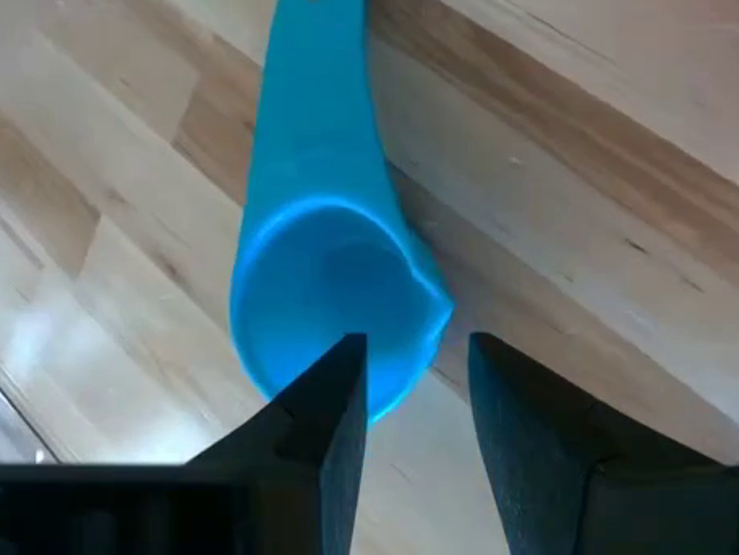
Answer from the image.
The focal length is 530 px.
**Question:** What side-to-side motion aligns the claw with the blue cup seen at (334, 273)?
**Answer:** The lateral offset of the blue cup seen at (334, 273) from the gripper fingertips is 0.8 inches to the left.

**Question:** Measure how far the blue cup seen at (334, 273) sits above or below the gripper's centerline in the wrist view.
**Answer:** Relative to where the jaws point in the wrist view, the blue cup seen at (334, 273) is 0.3 inches up.

**Question:** How far does the hand need to go straight ahead to be even with the blue cup seen at (334, 273)?
**Answer:** Counting only the direction the gripper points, the blue cup seen at (334, 273) is ahead of the jaw tips by 1.3 inches.

